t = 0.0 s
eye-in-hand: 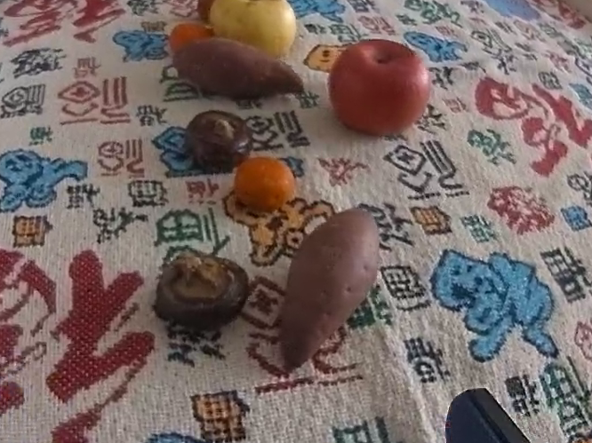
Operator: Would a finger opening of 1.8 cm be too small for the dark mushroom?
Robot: Yes
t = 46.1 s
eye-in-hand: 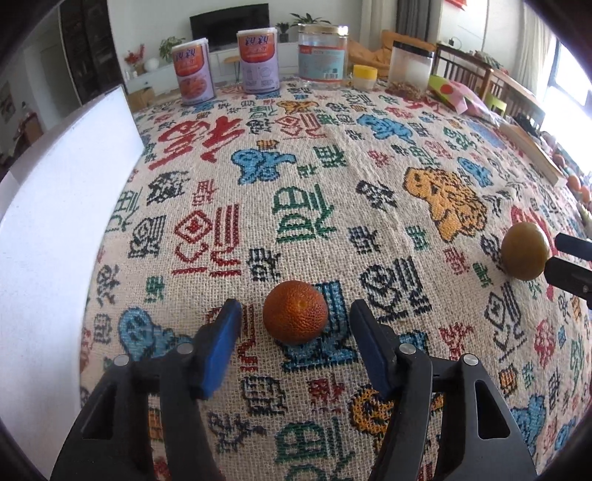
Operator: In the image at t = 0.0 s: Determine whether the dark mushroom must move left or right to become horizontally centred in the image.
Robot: Right
